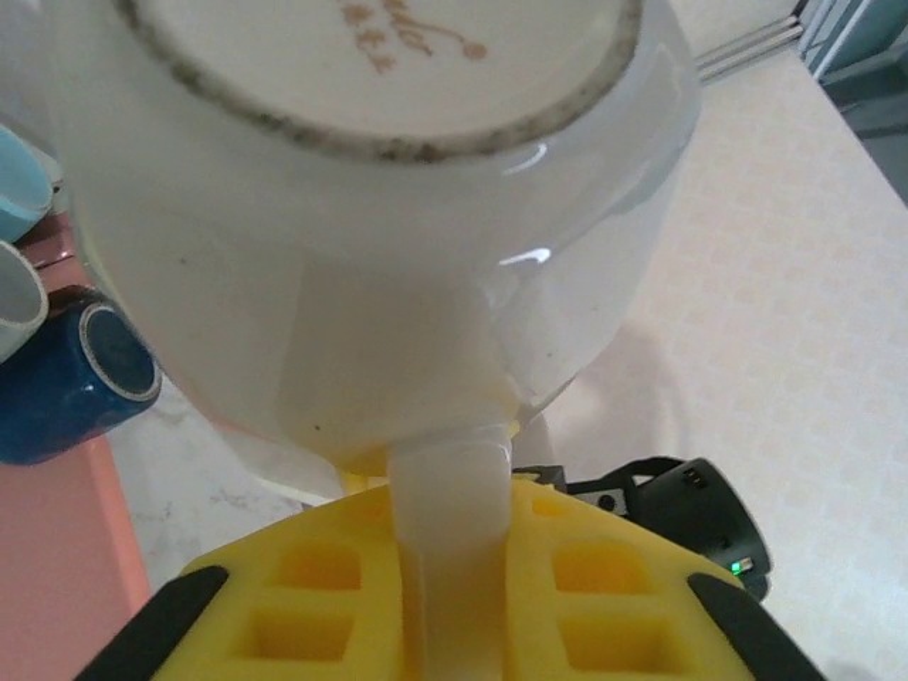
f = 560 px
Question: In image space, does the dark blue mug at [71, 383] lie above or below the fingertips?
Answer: above

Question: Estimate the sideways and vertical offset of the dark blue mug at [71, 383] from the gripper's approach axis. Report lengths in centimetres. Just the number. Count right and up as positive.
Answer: (-22.9, -11.1)

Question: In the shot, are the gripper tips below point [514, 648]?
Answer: no

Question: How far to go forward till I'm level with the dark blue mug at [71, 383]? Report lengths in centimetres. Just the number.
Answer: 19.7

